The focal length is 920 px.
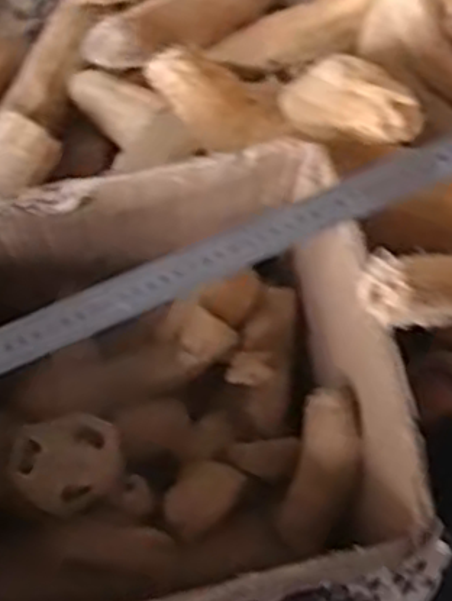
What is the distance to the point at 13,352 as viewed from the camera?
0.59 meters

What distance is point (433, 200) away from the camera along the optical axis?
2.481 feet

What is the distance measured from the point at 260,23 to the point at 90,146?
0.708ft

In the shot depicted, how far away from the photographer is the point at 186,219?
700mm

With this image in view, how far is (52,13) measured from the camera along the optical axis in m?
0.97

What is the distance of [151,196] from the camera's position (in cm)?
65.7

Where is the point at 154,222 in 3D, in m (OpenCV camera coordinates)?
(-0.055, -0.059, 0.698)

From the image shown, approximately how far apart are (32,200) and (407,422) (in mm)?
286

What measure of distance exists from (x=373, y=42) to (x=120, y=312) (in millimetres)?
430

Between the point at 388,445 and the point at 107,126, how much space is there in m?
0.45

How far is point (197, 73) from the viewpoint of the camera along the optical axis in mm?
784

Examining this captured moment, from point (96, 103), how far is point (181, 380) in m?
0.33

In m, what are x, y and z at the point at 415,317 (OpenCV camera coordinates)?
(0.119, 0.011, 0.586)

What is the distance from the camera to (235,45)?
0.95 m

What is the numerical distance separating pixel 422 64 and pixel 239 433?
0.39 m

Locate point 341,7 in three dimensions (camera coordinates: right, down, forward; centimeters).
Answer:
(11.4, -29.2, 93.7)

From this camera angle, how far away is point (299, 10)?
0.95 m

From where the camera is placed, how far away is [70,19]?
0.94m
